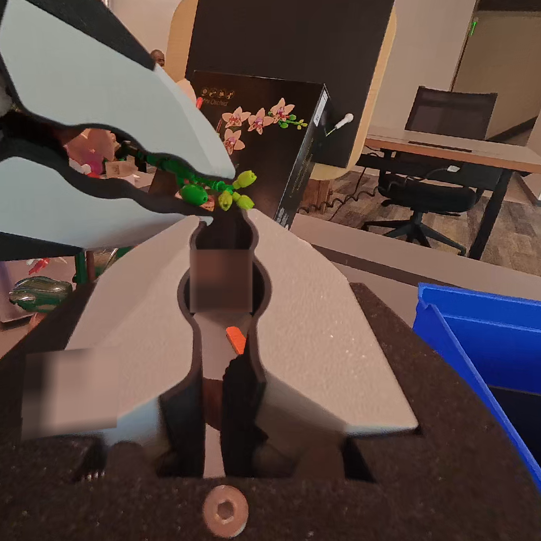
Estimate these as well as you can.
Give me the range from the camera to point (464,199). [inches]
I'd say 85.1 inches.
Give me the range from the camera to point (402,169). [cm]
Point (402,169) sits about 189.0 centimetres away.
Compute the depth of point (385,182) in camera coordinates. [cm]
215.8 centimetres or so.
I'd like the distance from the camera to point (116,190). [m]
0.130 metres, roughly.
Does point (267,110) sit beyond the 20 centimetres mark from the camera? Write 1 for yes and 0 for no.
1
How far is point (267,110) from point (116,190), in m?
I'd say 0.364 metres.
